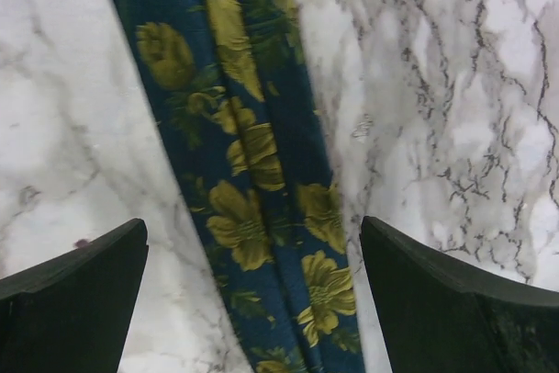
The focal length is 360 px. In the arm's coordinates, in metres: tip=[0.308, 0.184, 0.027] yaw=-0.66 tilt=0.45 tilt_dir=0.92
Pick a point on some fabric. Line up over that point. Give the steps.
Fabric: at (211, 22)
Going straight down, the gripper lands at: (253, 221)
Offset right in the picture ≈ -0.012 m
Offset up in the picture ≈ 0.078 m
Picture right, in the arm's axes = (cos(yaw), sin(yaw)) = (cos(-0.66), sin(-0.66)) = (0.790, -0.613)
Picture up, in the arm's axes = (-sin(yaw), cos(yaw)) = (0.613, 0.790)
Move = offset right × picture right + offset up × picture up = -0.012 × (0.790, -0.613) + 0.078 × (0.613, 0.790) = (0.038, 0.069) m
New position = tip + move = (0.308, 0.184) + (0.038, 0.069) = (0.346, 0.253) m
Length of the move = √(0.038² + 0.069²) = 0.079 m
Already lined up (within 0.02 m)? 0.079 ≥ 0.02, so no
